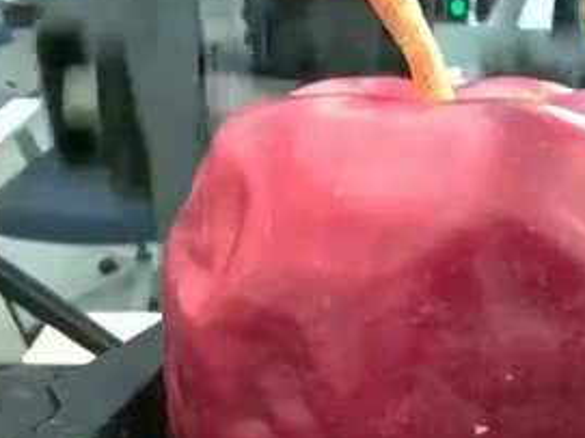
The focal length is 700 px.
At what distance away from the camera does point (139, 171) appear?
218 mm

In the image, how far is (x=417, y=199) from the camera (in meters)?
0.067

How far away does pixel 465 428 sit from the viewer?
67 mm

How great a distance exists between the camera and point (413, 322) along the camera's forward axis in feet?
0.218

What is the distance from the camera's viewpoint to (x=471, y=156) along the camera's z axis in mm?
67

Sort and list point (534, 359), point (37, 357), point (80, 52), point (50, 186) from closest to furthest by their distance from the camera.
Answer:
point (534, 359), point (80, 52), point (37, 357), point (50, 186)

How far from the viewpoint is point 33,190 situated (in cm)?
191.5

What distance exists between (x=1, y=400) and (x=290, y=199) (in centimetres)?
69.6

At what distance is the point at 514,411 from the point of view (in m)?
0.066

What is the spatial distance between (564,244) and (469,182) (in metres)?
0.011

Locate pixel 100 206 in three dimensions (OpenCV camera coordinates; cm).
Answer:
(-46.6, -3.3, 181.6)

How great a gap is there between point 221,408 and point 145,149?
0.496 feet

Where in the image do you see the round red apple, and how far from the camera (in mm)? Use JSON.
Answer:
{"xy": [469, 331], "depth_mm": 66}

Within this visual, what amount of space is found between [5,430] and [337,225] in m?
0.036

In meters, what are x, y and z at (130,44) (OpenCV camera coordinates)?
(-0.045, -0.050, 0.207)

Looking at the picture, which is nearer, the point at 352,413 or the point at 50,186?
the point at 352,413

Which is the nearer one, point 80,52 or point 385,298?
point 385,298

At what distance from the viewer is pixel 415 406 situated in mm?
67
